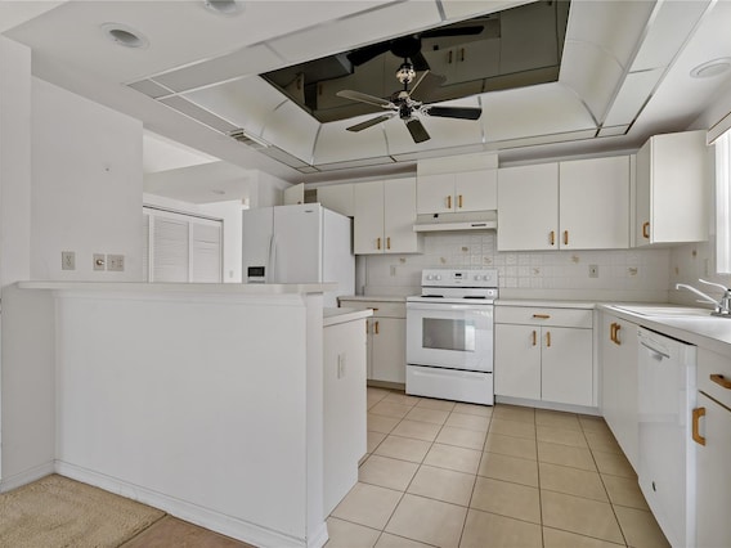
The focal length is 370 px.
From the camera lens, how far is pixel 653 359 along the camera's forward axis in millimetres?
1569

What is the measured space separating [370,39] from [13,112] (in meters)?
1.88

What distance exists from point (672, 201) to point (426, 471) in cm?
241

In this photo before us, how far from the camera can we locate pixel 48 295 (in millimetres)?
2059

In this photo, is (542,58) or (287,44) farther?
(542,58)

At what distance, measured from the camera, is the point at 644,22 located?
164 centimetres

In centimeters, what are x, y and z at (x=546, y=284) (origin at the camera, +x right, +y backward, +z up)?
(175, -352, -11)

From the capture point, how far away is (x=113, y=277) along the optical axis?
2.58 m

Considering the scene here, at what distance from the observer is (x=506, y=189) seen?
11.1 feet

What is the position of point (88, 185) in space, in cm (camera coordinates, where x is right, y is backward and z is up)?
(-181, -242, 57)

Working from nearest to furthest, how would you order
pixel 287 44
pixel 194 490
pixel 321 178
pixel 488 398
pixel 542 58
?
pixel 194 490
pixel 287 44
pixel 542 58
pixel 488 398
pixel 321 178

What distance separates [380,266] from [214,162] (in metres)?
2.17

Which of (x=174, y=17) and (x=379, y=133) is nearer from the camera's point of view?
(x=174, y=17)

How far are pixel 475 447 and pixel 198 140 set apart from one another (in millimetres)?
3230

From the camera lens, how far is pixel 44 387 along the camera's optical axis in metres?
2.03

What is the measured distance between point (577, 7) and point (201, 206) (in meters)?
5.71

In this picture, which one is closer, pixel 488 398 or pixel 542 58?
pixel 542 58

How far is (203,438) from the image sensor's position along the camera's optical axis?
1.61m

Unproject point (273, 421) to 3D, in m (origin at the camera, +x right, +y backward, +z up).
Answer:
(-0.37, -1.47, -0.59)

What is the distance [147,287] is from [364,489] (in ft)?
4.75

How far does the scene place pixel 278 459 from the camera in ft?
4.78

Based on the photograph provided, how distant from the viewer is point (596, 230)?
3107 millimetres

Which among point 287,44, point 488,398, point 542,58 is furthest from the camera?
point 488,398
